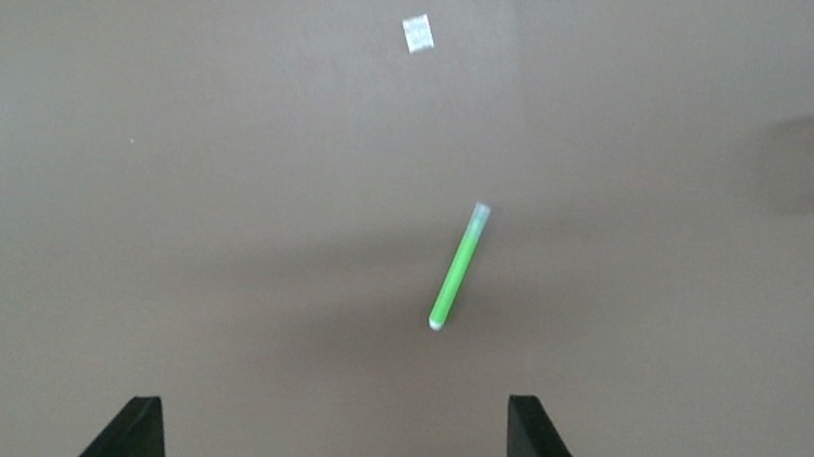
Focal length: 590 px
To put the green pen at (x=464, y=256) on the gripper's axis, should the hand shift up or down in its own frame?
Down
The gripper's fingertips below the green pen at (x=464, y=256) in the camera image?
Yes
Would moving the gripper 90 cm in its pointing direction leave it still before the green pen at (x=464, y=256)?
No
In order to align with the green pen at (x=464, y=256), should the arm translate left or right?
Right
